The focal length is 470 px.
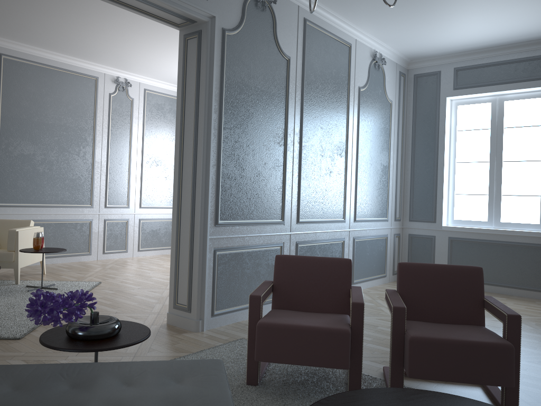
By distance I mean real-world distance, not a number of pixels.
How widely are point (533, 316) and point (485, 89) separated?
8.45 feet

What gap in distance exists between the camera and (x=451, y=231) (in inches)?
218

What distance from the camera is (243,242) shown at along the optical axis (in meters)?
3.63

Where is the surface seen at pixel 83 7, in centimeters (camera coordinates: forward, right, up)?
(455, -182, 182)

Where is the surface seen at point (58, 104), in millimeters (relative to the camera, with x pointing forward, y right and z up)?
(6168, -2793, 1190)

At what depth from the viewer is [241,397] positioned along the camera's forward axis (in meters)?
2.21

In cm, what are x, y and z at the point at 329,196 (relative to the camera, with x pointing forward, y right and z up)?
(458, 58, -2)

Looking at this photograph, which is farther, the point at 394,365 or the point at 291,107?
the point at 291,107

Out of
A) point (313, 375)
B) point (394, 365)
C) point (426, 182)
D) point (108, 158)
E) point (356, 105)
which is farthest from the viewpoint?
point (108, 158)

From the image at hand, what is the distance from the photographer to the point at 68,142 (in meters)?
6.28

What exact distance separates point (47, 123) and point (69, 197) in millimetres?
1006

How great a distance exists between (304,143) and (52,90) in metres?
3.77

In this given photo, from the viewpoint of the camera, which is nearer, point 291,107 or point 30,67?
point 291,107

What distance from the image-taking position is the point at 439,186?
18.5 ft

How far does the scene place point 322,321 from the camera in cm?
231

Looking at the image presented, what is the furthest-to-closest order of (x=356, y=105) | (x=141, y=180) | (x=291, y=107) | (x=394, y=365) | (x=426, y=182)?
(x=141, y=180) → (x=426, y=182) → (x=356, y=105) → (x=291, y=107) → (x=394, y=365)

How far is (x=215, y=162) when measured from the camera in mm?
3375

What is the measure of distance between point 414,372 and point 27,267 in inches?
206

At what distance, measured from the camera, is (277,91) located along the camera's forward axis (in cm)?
391

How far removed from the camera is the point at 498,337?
2145 millimetres

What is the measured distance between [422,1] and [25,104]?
4.75 m

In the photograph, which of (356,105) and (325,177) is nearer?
(325,177)

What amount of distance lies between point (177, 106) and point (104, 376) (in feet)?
7.75
